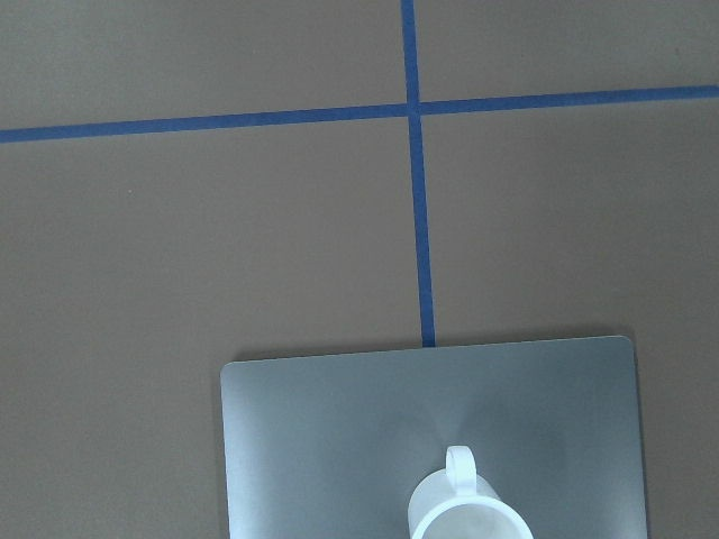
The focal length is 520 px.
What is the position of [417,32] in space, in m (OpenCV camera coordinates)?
(0.044, -0.185, 0.402)

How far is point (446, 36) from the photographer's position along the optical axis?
402mm

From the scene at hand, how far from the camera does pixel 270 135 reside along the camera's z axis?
1.316ft

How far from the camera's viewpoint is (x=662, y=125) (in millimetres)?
398

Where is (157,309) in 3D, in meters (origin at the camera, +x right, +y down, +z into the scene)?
(-0.154, 0.028, 0.398)

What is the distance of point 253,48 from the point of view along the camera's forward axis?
40.3 cm

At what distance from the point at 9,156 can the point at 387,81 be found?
29.7cm

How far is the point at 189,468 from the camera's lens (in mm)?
394

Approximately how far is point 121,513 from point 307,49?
0.380m

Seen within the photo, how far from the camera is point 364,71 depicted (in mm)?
401

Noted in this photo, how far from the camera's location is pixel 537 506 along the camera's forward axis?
15.02 inches

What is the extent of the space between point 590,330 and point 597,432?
7.5 centimetres

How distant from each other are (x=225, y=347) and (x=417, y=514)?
0.596 ft

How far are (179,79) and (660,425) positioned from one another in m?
0.450

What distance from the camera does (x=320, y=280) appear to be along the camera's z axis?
398 millimetres

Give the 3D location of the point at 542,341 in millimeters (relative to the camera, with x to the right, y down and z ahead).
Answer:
(134, 51, 386)

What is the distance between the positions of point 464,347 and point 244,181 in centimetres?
20.8

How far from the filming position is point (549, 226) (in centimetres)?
39.7
